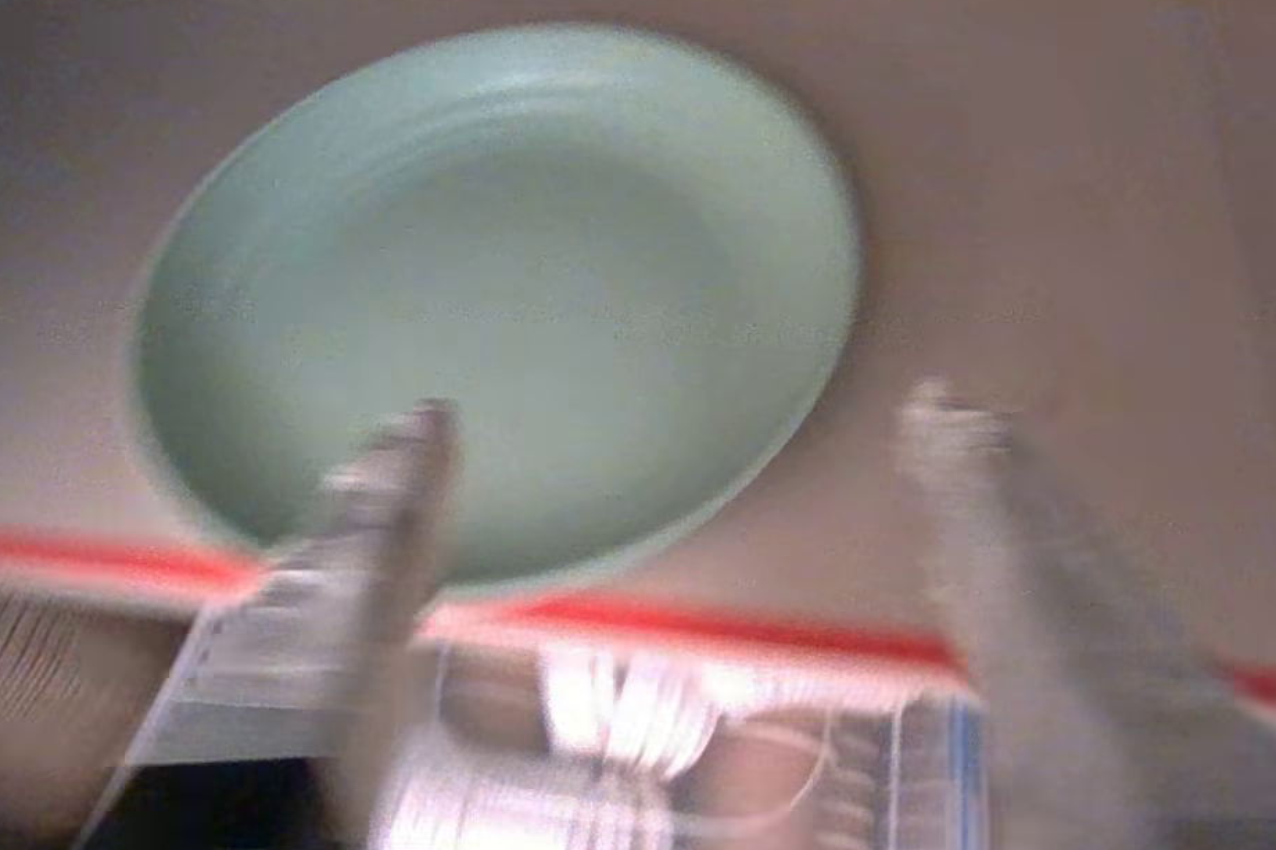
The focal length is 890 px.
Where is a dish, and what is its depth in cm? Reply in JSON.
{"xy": [502, 287], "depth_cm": 28.5}
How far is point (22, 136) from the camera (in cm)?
36.1
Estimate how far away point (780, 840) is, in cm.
40.6
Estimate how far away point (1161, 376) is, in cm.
23.2
